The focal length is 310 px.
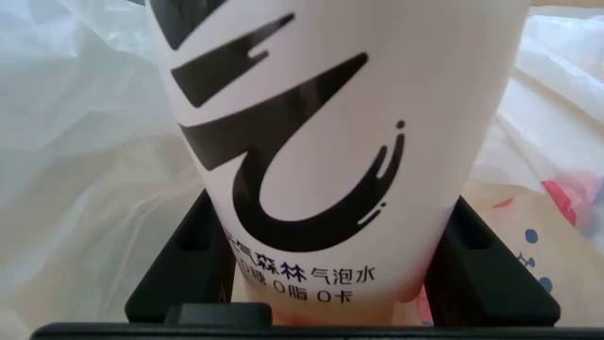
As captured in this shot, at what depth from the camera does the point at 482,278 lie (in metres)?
0.070

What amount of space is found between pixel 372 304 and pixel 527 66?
0.115 meters

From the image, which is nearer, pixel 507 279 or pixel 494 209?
pixel 507 279

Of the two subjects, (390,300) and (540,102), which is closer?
(390,300)

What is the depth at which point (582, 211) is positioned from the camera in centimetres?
13.6

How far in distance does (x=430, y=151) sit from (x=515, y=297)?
1.55 inches

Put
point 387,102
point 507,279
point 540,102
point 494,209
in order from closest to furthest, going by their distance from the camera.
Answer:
point 387,102 → point 507,279 → point 540,102 → point 494,209

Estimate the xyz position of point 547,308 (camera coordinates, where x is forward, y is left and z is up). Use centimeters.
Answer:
(6.4, -5.2, -2.9)

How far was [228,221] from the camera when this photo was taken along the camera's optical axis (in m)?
0.071

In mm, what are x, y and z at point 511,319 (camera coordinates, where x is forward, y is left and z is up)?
(63, -43, -30)

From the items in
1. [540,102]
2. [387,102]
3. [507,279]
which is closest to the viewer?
[387,102]

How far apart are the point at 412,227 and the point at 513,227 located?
13.0 cm

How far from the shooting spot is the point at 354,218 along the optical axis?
61 millimetres

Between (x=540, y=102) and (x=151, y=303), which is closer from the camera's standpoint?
(x=151, y=303)

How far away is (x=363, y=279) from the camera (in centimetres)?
7.1

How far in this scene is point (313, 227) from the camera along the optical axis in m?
0.062

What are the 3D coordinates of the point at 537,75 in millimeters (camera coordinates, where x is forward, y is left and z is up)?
(123, -95, 38)

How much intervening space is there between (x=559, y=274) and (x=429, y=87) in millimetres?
160

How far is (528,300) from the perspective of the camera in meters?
0.066

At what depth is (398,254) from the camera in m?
0.069

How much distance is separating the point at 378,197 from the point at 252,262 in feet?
0.115

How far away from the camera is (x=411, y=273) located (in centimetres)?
7.7

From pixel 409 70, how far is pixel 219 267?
62 mm
